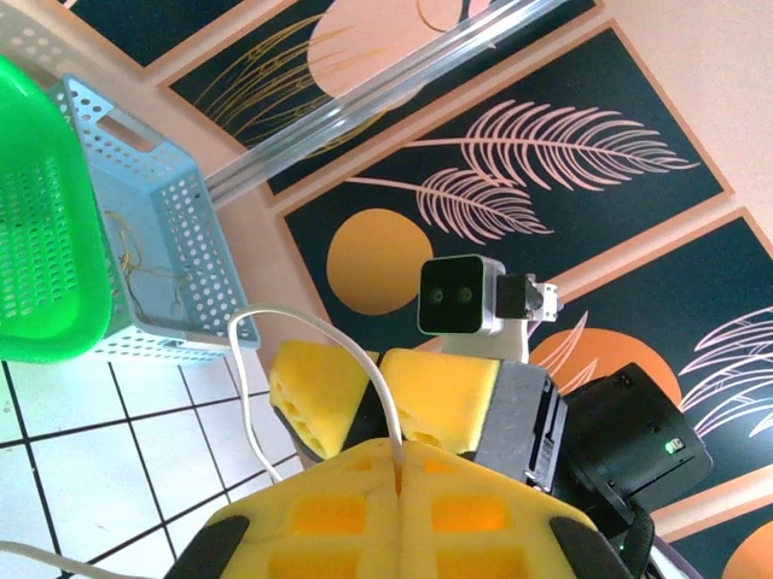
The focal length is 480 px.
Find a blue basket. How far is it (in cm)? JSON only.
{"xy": [178, 292], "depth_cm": 61.4}
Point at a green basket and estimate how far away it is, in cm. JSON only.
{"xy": [54, 288], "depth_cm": 35.0}
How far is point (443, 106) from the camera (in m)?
0.787
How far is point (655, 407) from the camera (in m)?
0.242
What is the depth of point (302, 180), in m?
0.838
